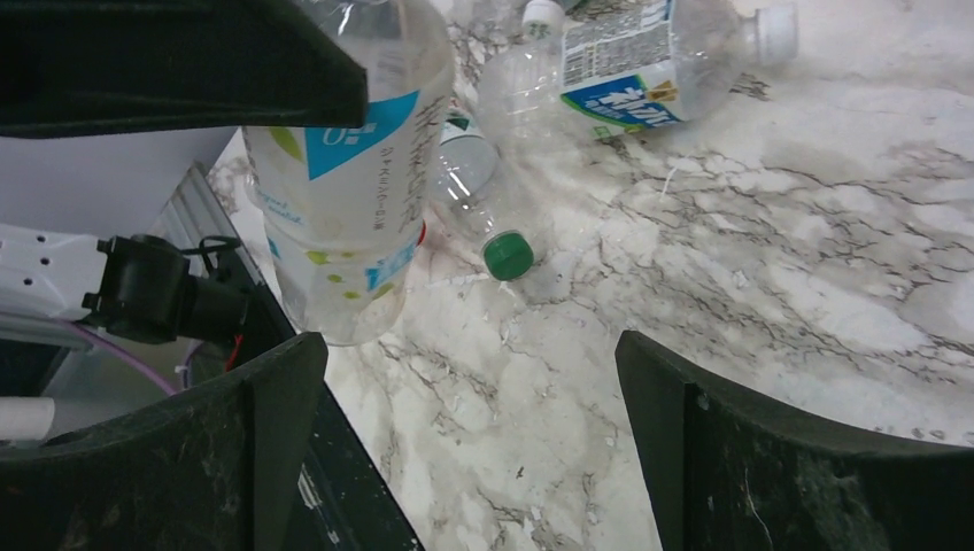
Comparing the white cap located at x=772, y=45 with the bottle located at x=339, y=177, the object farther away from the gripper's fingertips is the white cap.
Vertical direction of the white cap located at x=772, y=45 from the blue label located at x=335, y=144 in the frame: up
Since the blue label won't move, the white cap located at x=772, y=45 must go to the left in the image to meet it.
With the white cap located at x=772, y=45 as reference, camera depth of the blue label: closer.
